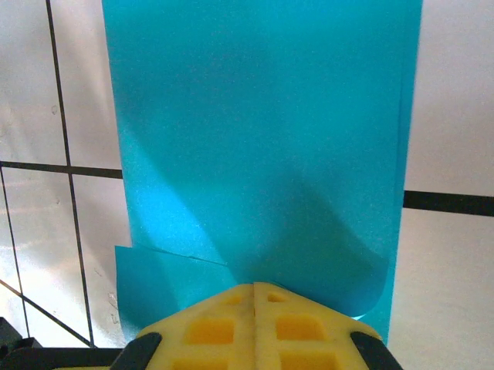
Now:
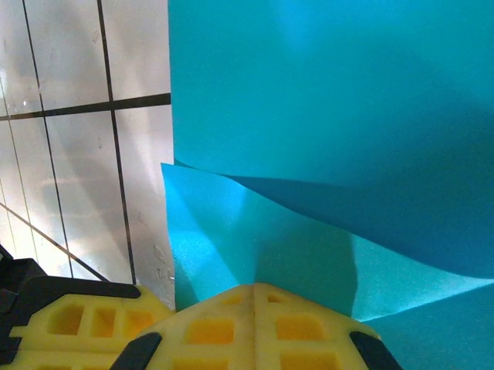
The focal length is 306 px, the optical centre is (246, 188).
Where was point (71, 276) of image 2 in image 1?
[25, 322]
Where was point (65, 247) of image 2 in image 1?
[20, 291]
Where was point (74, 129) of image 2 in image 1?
[32, 184]
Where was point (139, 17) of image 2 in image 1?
[94, 104]
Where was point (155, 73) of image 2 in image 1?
[108, 152]
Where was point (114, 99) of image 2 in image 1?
[71, 163]
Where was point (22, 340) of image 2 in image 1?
out of view
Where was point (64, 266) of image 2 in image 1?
[15, 306]
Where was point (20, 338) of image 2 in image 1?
out of view
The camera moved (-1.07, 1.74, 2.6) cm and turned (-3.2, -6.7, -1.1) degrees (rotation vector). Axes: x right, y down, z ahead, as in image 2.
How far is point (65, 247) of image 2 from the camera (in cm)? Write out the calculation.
Match in image 1: (20, 291)
Lens distortion: small
Corrected for the turn = (20, 291) rotated by (3.2, 6.7, 1.1) degrees = (73, 262)
Shift in y = 262 - 247 = 15 px
Pixels from centre = 262 - 188 = 74 px
Depth = (focal length * move down - pixels from centre * move ahead) / shift = (306 * 1.74 - 74 * 2.6) / 15 = (532.44 - 192.4) / 15 = 340.04 / 15 = 22.7 cm
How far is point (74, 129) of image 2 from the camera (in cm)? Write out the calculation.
Match in image 1: (32, 184)
Lens distortion: small
Corrected for the turn = (32, 184) rotated by (3.2, 6.7, 1.1) degrees = (81, 164)
Shift in y = 164 - 129 = 35 px
Pixels from centre = 164 - 188 = -24 px
Depth = (focal length * move down - pixels from centre * move ahead) / shift = (306 * 1.74 - (-24) * 2.6) / 35 = (532.44 - (-62.4)) / 35 = 594.84 / 35 = 17.0 cm
